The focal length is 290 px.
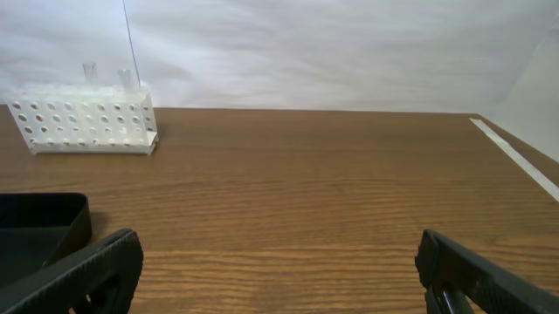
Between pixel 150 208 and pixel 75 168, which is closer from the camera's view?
pixel 150 208

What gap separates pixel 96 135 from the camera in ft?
1.398

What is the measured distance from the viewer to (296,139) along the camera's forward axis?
518 mm

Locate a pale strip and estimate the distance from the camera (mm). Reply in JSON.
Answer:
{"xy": [515, 157], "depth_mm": 520}

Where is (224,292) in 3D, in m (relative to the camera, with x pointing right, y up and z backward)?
(-0.051, -0.123, -0.262)

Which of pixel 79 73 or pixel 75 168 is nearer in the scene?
pixel 75 168

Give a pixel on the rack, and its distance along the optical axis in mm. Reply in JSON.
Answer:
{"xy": [83, 121], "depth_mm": 412}

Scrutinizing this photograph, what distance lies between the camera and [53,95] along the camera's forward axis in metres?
0.396

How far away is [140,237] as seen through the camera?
12.17 inches

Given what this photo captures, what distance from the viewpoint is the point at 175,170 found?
41.8 centimetres

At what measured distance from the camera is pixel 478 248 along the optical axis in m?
0.328

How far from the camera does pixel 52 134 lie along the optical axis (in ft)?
1.374

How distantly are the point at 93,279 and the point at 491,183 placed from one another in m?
0.529

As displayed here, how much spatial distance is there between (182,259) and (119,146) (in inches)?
9.53

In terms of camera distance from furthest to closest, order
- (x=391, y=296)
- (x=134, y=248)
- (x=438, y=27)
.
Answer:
(x=438, y=27), (x=391, y=296), (x=134, y=248)

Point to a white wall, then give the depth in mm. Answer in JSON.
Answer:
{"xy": [305, 44], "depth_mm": 559}

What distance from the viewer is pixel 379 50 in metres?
0.579

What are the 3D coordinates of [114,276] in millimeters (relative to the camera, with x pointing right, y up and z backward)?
(-49, -35, -84)

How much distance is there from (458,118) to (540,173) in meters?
0.217

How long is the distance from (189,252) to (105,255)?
0.763 ft
